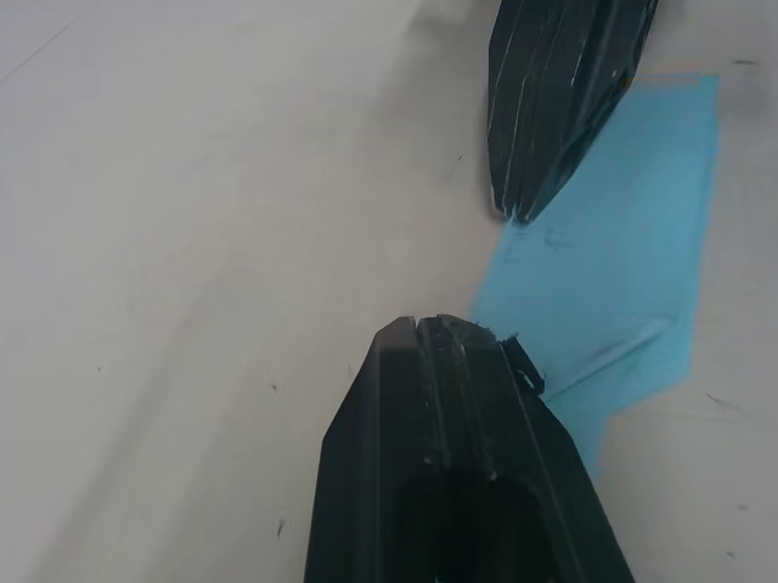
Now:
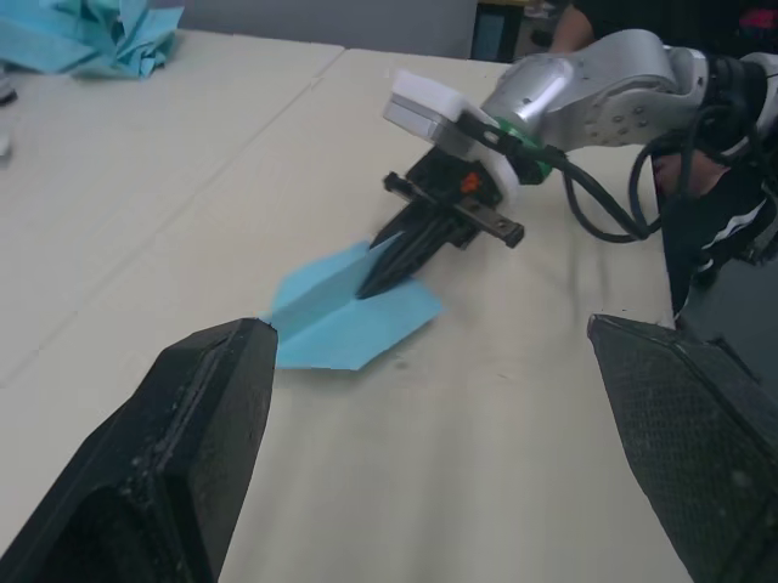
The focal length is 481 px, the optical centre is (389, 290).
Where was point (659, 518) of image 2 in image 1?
on the gripper
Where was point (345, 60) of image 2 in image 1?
out of view
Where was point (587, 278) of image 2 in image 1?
out of view
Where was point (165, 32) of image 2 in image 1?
out of view
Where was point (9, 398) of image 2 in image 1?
out of view
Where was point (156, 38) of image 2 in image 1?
out of view
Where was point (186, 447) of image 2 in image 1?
on the gripper
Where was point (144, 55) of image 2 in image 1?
out of view
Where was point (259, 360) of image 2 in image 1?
on the gripper
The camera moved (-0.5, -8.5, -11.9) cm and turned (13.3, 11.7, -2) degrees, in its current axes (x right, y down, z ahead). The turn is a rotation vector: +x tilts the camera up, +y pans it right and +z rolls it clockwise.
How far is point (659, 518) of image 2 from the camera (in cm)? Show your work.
Same point in image 1: it moves with the camera, so can't triangulate
Estimated depth ~ 7.7 cm
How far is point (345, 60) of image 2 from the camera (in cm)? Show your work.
Same point in image 1: out of view, so can't triangulate
Estimated depth ~ 68.9 cm
